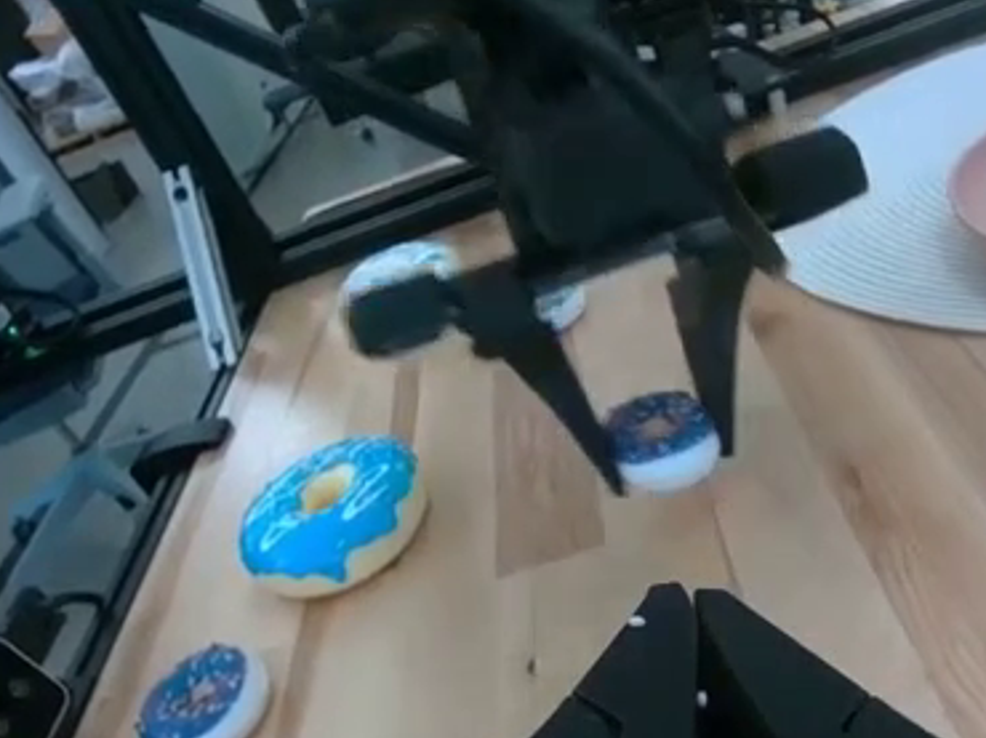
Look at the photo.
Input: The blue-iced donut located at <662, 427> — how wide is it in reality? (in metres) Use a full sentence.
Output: The true width of the blue-iced donut located at <662, 427> is 0.036 metres.
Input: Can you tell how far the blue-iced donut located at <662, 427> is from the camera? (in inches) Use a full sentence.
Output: In this image, the depth of the blue-iced donut located at <662, 427> is roughly 12.5 inches.
